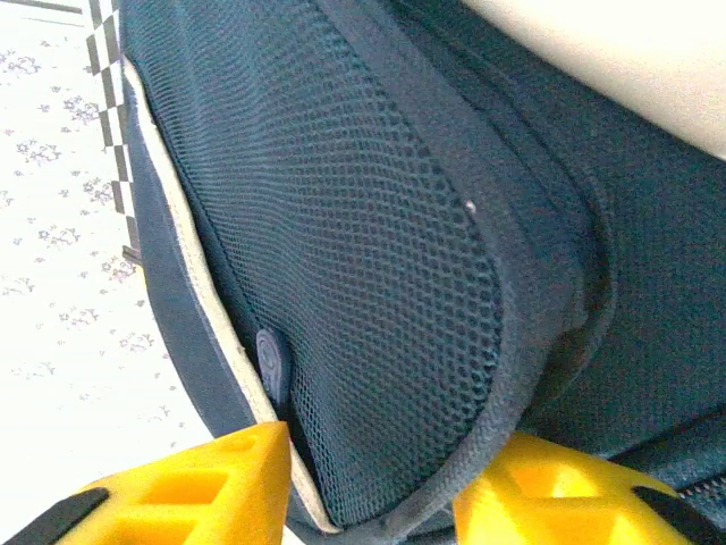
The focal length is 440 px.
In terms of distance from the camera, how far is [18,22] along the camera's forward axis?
22.42 inches

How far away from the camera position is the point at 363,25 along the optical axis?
7.1 centimetres

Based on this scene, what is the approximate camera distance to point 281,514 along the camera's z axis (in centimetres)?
8.6

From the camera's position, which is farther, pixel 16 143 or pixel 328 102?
pixel 16 143

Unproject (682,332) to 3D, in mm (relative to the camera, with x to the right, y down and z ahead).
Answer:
(53, 10, 73)

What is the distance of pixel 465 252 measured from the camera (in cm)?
6.2

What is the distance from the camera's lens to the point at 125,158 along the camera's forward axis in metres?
0.480

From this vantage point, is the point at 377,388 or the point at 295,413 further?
the point at 295,413

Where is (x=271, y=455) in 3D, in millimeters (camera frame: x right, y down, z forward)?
(-16, 32, 78)

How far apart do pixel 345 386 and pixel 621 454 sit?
55mm

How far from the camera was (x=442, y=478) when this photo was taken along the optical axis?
0.072 metres

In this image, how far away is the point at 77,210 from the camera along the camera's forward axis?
1.997 ft

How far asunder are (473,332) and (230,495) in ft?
0.138

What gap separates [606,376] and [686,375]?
0.012 meters

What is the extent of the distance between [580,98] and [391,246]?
0.127 ft

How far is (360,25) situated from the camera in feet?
0.233

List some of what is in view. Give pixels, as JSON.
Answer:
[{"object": "mesh side pocket", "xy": [374, 285]}]

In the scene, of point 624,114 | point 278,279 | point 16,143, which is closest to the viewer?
point 624,114
